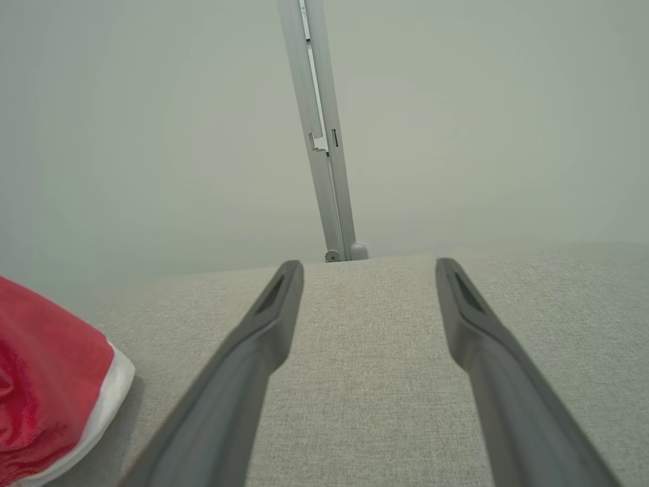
From the viewpoint of this shot, is pixel (x=549, y=273) under 0.49 meters away? Reply YES or NO.
YES

Could you check which is nearer to the camera, pixel (x=539, y=199) or pixel (x=421, y=22)?
pixel (x=421, y=22)

how far is pixel (x=382, y=336) from pixel (x=421, y=22) in real life
(in m)
approximately 0.553 meters

From where this photo was taken, how far away is pixel (x=382, y=336)? (in m)
approximately 0.308 meters

Going by depth from the camera, is pixel (x=391, y=293) the nearer one relative to pixel (x=274, y=315)? Reply YES or NO.
NO

Can you tell how far pixel (x=186, y=104) is from the camera? (in m)
approximately 0.692 meters

Tell me how far it is between pixel (x=539, y=199) and pixel (x=549, y=273). (in m)
approximately 0.381 meters

